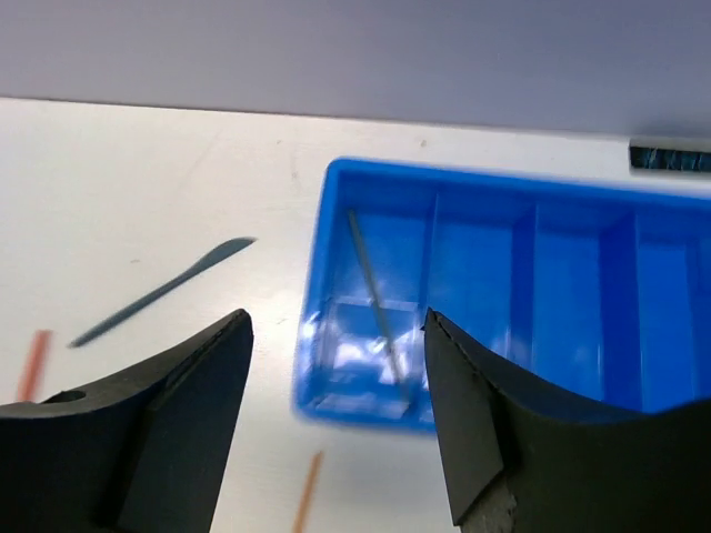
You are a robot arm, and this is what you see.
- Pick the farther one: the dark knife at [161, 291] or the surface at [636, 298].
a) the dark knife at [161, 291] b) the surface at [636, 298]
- a) the dark knife at [161, 291]
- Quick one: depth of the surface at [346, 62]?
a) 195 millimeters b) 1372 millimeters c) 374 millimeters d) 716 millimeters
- c) 374 millimeters
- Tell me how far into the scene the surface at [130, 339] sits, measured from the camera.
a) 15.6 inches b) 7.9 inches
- a) 15.6 inches
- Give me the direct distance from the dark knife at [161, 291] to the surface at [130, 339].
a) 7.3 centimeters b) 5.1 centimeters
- b) 5.1 centimeters
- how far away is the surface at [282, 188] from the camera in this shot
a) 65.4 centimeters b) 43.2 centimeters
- b) 43.2 centimeters
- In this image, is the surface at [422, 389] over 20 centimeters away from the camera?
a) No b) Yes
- b) Yes
